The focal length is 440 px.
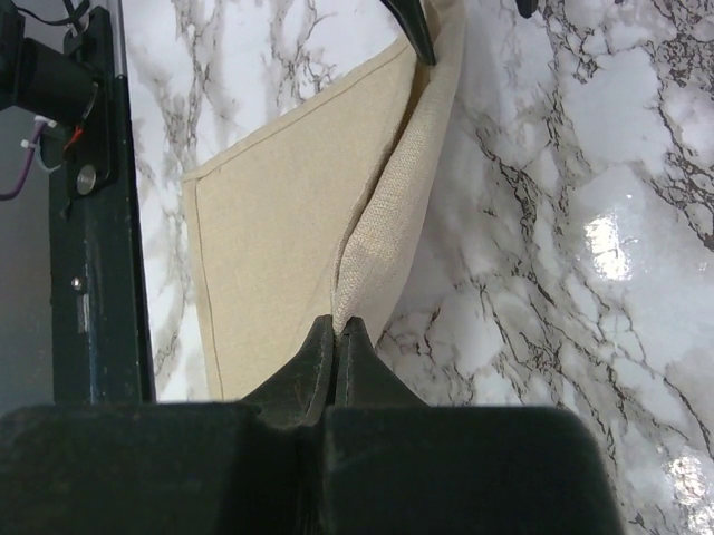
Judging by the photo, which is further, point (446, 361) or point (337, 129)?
point (337, 129)

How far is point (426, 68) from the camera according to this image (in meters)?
0.224

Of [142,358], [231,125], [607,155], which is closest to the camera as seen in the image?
[607,155]

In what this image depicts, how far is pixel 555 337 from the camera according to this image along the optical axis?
21.4 cm

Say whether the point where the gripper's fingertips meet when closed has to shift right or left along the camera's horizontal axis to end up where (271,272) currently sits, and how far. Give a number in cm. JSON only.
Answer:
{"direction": "left", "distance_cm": 5.5}

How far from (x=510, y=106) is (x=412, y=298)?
118mm

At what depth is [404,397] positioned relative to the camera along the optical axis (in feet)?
0.270

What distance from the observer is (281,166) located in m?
0.311

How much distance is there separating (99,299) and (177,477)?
431mm

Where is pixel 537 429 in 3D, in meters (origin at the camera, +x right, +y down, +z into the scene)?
(0.013, 0.012, 0.032)

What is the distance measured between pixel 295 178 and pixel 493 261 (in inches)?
5.83

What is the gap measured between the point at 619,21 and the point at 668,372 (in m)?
0.171

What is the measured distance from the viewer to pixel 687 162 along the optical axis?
19.6 centimetres

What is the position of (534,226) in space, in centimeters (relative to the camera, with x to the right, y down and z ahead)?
(9.0, -2.2, 22.5)

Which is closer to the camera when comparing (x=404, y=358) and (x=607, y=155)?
(x=607, y=155)

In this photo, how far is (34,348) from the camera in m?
0.441

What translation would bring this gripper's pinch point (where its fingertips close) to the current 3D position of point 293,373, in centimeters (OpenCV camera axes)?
(-0.8, 0.3, -5.5)

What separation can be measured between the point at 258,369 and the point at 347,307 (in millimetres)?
181

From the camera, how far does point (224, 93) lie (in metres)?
0.351

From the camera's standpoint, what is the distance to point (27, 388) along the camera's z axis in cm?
43.9

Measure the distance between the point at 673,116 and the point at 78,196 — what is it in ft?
1.575

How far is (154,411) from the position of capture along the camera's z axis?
34 mm

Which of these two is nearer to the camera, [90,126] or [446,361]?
[446,361]

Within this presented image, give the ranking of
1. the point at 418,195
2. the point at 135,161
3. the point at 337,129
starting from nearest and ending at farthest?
the point at 418,195, the point at 337,129, the point at 135,161

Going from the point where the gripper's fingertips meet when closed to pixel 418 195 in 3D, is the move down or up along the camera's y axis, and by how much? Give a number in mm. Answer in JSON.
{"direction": "up", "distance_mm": 50}

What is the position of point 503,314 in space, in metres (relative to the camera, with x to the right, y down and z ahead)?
(0.075, 0.023, 0.227)

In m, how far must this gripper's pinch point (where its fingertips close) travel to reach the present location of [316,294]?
0.135
